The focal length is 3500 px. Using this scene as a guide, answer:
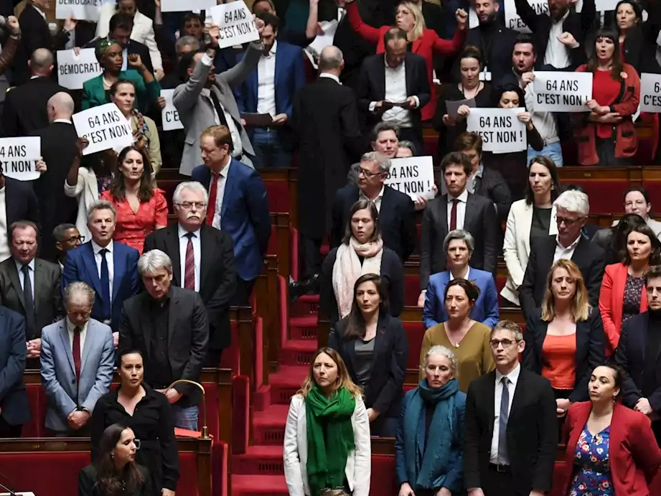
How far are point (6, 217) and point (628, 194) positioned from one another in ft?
10.6

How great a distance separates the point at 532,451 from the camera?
14867 millimetres

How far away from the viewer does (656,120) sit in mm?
20913

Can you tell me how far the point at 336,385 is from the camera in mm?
15167

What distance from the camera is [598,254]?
1682 centimetres

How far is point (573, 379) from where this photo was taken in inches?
624

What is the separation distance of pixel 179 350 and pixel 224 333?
988 mm

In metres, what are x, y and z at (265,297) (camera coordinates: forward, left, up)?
(18.61, 0.34, -0.26)

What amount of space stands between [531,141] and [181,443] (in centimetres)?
468

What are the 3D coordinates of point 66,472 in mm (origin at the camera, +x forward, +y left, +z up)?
(15569, 1174, -999)

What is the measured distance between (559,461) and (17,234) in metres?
3.22

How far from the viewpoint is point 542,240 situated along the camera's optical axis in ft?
55.9

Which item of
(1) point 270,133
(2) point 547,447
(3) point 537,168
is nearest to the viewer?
(2) point 547,447

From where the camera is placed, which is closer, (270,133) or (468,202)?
(468,202)

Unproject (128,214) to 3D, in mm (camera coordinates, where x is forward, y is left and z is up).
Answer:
(18088, 1046, 174)

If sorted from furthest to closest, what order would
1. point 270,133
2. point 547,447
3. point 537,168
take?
point 270,133 → point 537,168 → point 547,447

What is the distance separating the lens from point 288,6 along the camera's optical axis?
75.9ft

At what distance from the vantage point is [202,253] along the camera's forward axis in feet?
56.8

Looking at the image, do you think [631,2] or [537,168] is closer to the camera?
[537,168]

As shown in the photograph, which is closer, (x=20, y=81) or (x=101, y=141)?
(x=101, y=141)

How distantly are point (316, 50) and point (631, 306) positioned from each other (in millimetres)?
5873

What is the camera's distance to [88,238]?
62.0 feet

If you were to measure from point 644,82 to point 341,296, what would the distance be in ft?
11.7
